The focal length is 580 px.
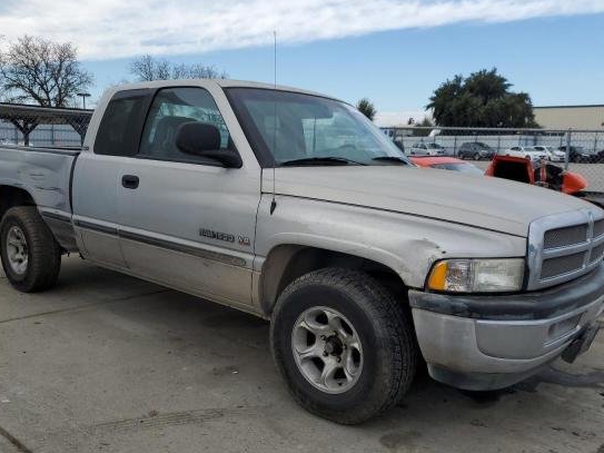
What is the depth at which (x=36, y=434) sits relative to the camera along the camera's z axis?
9.61 feet

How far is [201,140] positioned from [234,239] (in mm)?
623

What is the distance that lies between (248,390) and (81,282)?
123 inches

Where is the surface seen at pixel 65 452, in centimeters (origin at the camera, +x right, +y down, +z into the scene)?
(-116, 111, 278)

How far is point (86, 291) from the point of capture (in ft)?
18.5

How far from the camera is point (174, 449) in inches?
113

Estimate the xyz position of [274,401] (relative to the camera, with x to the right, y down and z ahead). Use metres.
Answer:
(-0.17, 1.05, 3.43)

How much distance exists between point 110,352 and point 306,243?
6.13 ft

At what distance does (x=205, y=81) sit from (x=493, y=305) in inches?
98.1

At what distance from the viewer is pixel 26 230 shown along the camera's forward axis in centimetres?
514

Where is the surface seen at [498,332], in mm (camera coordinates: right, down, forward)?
(894, 481, 2623)

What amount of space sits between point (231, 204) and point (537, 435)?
217cm

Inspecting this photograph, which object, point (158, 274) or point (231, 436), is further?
point (158, 274)

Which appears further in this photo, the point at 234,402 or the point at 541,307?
the point at 234,402

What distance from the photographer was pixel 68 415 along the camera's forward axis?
3142 mm

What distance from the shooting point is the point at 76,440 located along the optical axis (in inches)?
114

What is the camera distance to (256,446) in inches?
115

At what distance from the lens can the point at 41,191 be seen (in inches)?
198

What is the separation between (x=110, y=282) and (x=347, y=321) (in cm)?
380

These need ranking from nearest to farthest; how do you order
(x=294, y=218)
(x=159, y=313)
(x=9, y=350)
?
1. (x=294, y=218)
2. (x=9, y=350)
3. (x=159, y=313)

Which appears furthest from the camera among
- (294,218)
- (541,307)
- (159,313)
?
(159,313)

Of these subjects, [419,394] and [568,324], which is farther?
[419,394]

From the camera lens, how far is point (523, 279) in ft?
8.80
